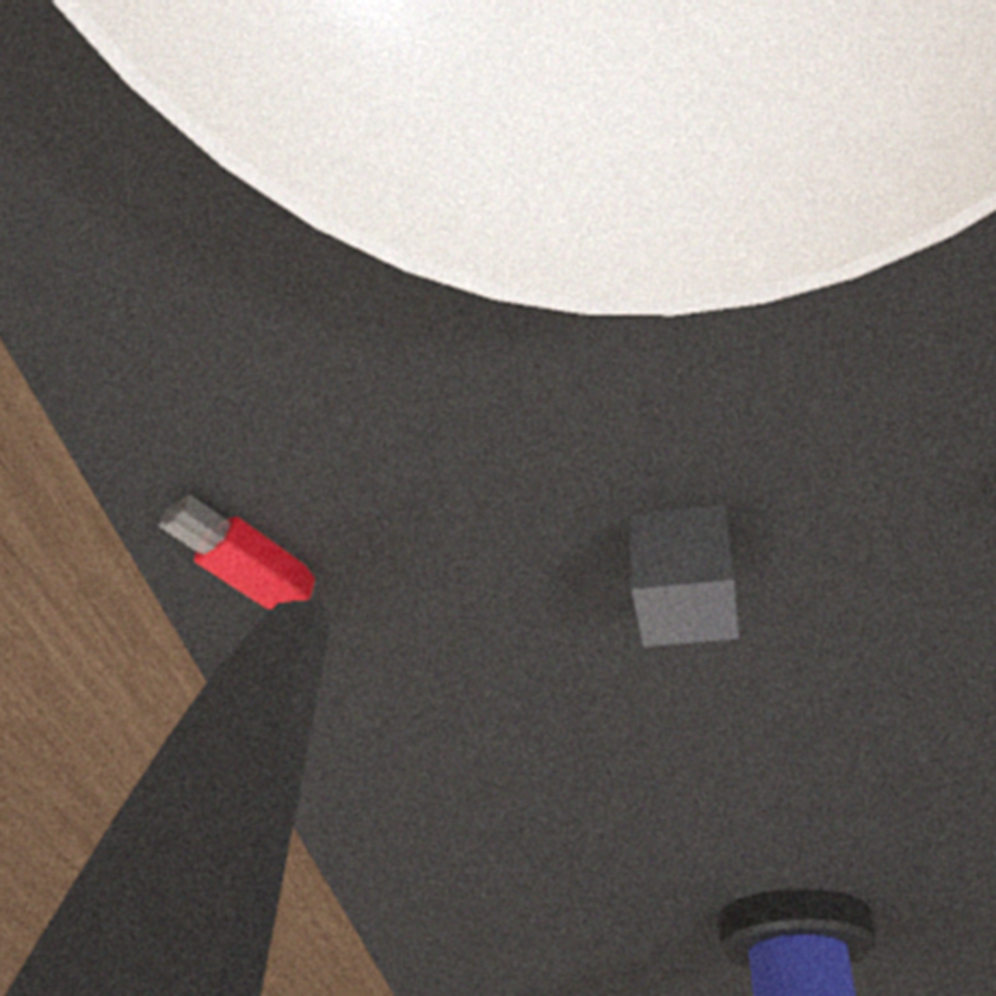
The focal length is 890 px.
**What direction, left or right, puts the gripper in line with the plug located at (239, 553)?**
Left.

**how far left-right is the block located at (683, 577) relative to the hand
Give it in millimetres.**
Right 20mm.

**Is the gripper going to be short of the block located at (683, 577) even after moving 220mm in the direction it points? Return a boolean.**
False

